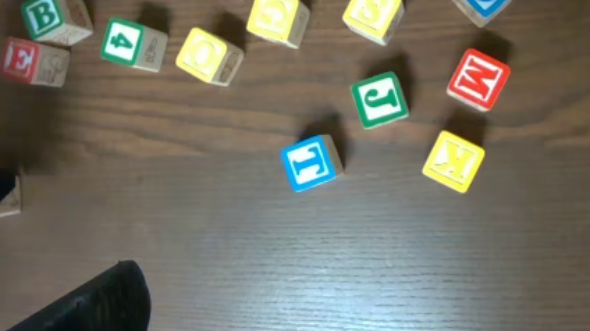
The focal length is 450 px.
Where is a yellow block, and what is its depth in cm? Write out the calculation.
Pixel: (457, 156)
Endpoints: (432, 150), (476, 173)
Apparent size = sqrt((476 - 432)^2 + (173 - 150)^2) = 50 px
Physical size ≈ 3.1 cm
Depth = focal length * physical size / apparent size = 450 * 3.1 / 50 = 27.9 cm
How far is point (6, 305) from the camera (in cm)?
36.5
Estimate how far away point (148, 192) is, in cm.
34.6
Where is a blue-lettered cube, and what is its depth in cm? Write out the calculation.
Pixel: (312, 162)
Endpoints: (304, 141), (319, 184)
Apparent size = sqrt((319 - 304)^2 + (184 - 141)^2) = 46 px
Physical size ≈ 3.0 cm
Depth = focal length * physical size / apparent size = 450 * 3.0 / 46 = 29.3 cm
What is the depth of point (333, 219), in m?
0.324
